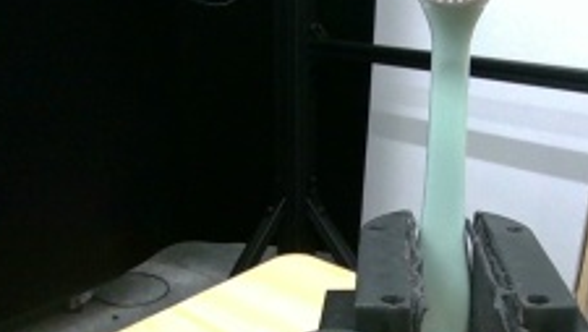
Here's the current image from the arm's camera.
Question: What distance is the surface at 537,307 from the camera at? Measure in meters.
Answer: Looks like 0.07 meters.

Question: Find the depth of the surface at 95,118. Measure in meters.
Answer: I'd say 1.40 meters.

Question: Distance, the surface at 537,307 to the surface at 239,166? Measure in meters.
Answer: That's roughly 1.55 meters.

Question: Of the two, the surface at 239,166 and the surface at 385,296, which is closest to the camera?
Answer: Pretty sure it's the surface at 385,296.

